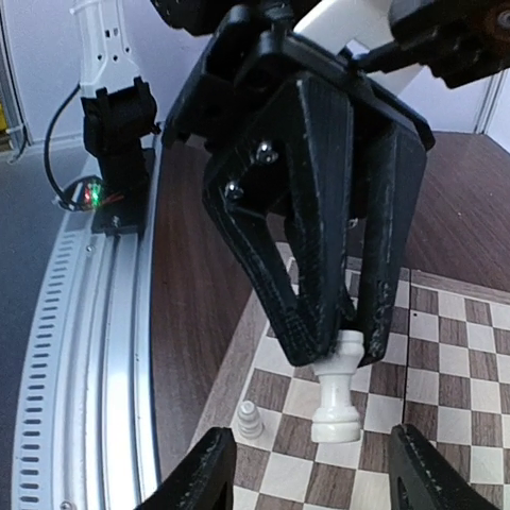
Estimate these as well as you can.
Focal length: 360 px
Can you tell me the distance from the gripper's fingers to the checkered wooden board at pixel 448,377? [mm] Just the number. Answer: 219
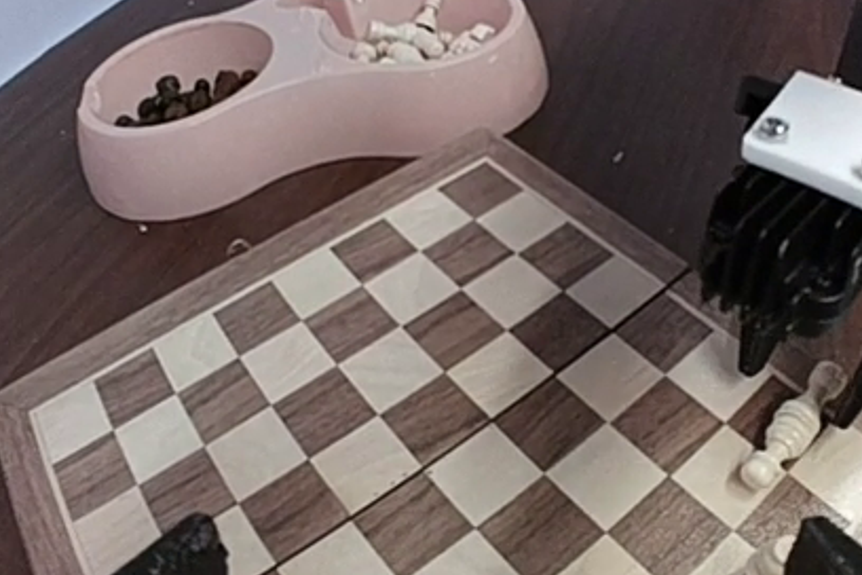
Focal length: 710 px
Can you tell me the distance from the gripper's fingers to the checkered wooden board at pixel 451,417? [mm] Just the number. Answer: 159
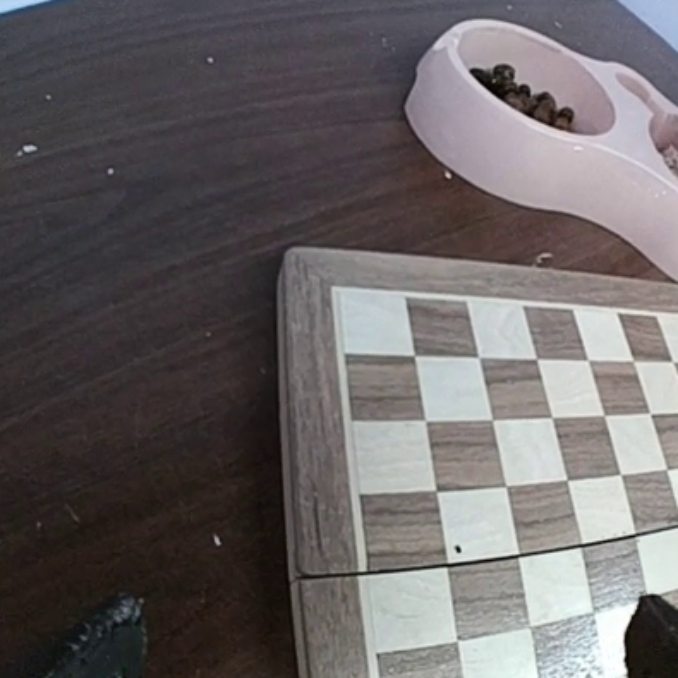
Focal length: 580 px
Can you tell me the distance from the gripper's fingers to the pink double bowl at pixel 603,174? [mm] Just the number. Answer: 326
